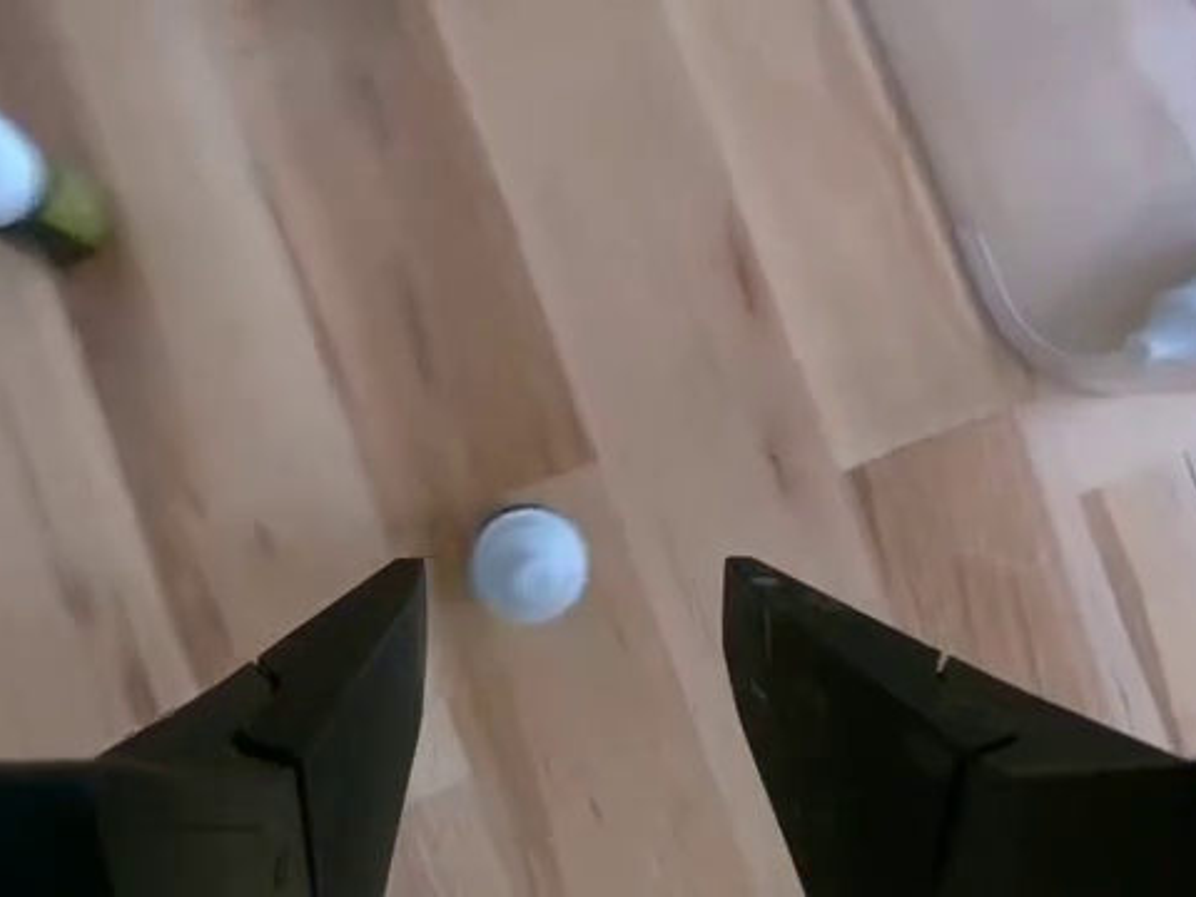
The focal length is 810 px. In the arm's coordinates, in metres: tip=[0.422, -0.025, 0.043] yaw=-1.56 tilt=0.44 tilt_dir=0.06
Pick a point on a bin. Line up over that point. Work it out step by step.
Bin: at (1092, 350)
Spot straight below the gripper: (574, 584)
Error right in the image: about 0.107 m
Error up in the image: about 0.043 m
Image right, in the arm's axes = (cos(yaw), sin(yaw)) = (cos(-1.56), sin(-1.56)) = (0.011, -1.000)
Image up, in the arm's axes = (-sin(yaw), cos(yaw)) = (1.000, 0.011)
Move = error right * image right + error up * image up = 0.107 * (0.011, -1.000) + 0.043 * (1.000, 0.011) = (0.044, -0.107) m
Target = tip + move = (0.422, -0.025) + (0.044, -0.107) = (0.466, -0.132) m
Distance to move = sqrt(0.044^2 + (-0.107)^2) = 0.116 m
Lined up already (within 0.02 m)? 0.116 >= 0.02, so no
